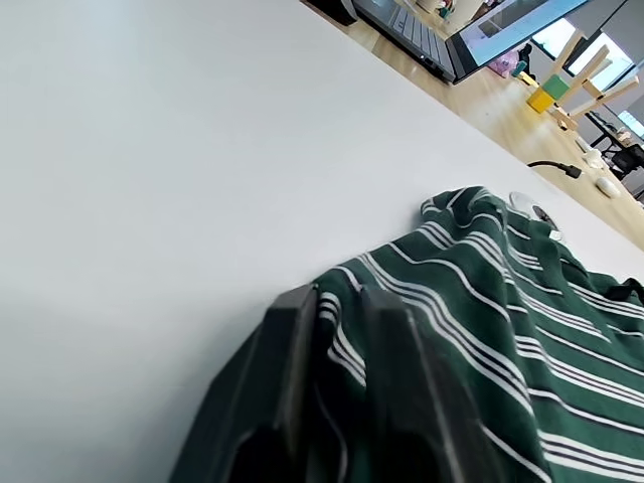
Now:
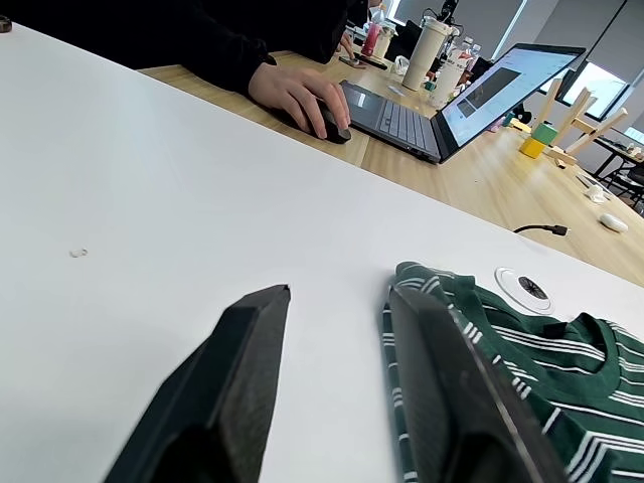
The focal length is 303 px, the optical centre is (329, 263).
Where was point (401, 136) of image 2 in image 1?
[416, 43]
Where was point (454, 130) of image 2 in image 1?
[472, 50]
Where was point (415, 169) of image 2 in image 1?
[427, 82]
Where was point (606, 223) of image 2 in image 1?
[601, 187]
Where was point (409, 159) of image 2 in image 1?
[421, 70]
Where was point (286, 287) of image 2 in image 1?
on the gripper
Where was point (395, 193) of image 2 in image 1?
[409, 91]
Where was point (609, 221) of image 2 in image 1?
[604, 185]
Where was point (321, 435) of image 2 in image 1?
hidden
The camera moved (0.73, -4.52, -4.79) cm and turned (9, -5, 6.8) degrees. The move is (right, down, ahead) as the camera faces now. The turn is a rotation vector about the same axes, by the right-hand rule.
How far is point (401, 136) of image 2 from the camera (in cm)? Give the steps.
In image 1: (416, 43)
Lens distortion: small
Without the rotation = (416, 43) rotated by (-9, 5, -6.8) degrees = (413, 95)
Parallax in y = 95 - 136 = -41 px
Pixels from centre = 95 - 263 = -168 px
Depth = (focal length · move down - pixels from centre · move ahead) / parallax = (303 · (-4.52) - (-168) · (-4.79)) / (-41) = (-1369.56 - 804.72) / (-41) = -2174.28 / (-41) = 53.0 cm
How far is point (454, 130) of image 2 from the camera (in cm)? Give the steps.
In image 1: (472, 50)
Lens distortion: small
Without the rotation = (472, 50) rotated by (-9, 5, -6.8) degrees = (467, 92)
Parallax in y = 92 - 130 = -38 px
Pixels from centre = 92 - 263 = -171 px
Depth = (focal length · move down - pixels from centre · move ahead) / parallax = (303 · (-4.52) - (-171) · (-4.79)) / (-38) = (-1369.56 - 819.09) / (-38) = -2188.65 / (-38) = 57.6 cm
